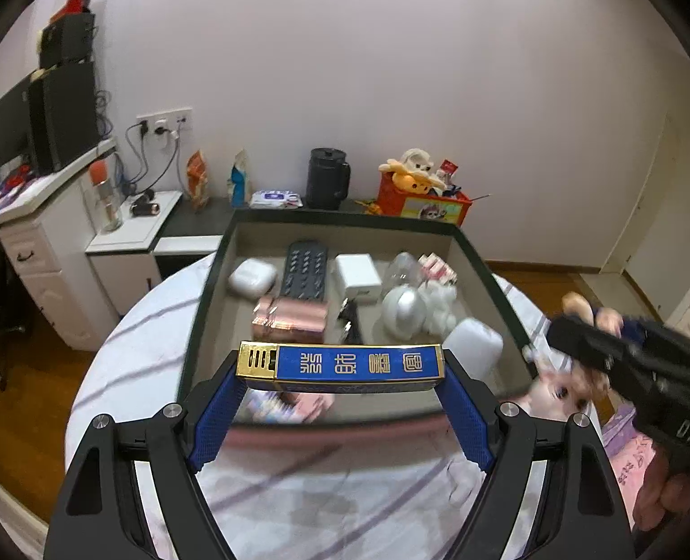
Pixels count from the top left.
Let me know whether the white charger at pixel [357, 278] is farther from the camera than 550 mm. No.
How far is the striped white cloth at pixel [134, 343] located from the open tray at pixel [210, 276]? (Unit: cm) 10.9
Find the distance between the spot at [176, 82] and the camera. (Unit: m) 0.677
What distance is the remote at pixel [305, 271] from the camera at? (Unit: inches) 11.1
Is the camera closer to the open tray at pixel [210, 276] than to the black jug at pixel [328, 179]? Yes.
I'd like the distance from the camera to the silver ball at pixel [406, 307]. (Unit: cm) 23.8
